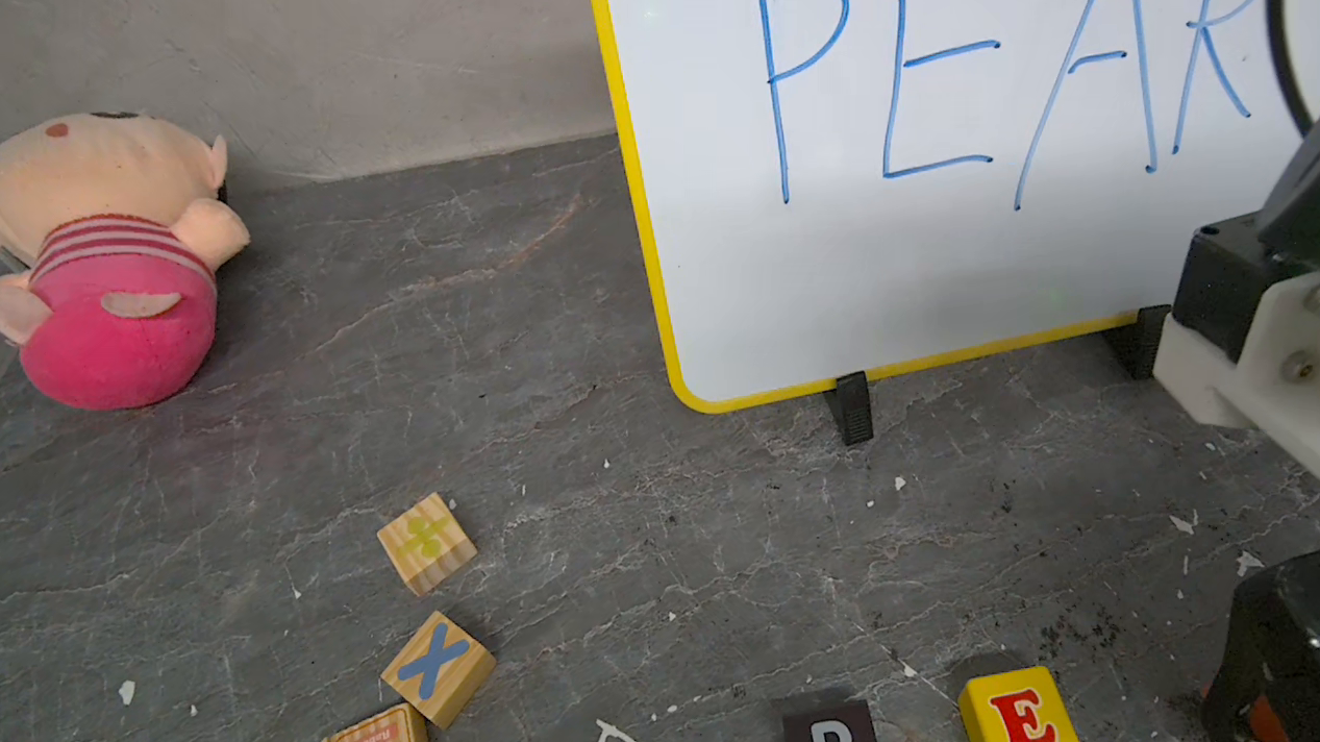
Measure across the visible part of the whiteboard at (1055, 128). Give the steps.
True size ≈ 27.0 cm
Opposite edges: (621, 137), (1291, 124)
Size in the image = sqrt((1291 - 621)^2 + (137 - 124)^2) = 670 px
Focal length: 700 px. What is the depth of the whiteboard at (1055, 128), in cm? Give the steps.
Distance from the camera = focal length * true size / size in the image = 700 * 27.0 / 670 = 28.2 cm
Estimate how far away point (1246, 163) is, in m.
0.291
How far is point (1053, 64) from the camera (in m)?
0.264
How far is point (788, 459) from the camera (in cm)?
31.8
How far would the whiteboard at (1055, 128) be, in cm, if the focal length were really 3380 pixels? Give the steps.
Distance from the camera = focal length * true size / size in the image = 3380 * 27.0 / 670 = 136.2 cm
